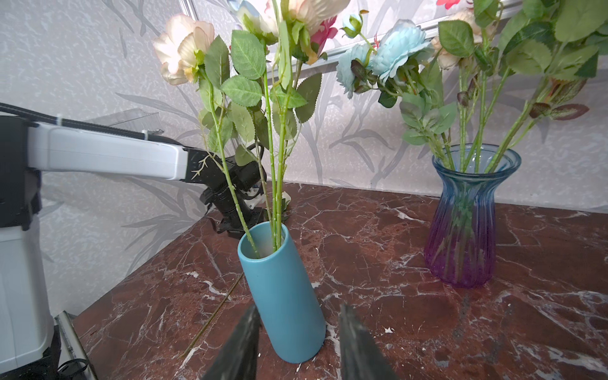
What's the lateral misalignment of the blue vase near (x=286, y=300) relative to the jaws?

0.4in to the left

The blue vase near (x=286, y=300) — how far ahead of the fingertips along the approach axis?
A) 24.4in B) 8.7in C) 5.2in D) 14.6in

C

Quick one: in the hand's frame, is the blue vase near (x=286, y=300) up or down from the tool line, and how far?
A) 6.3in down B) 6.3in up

A

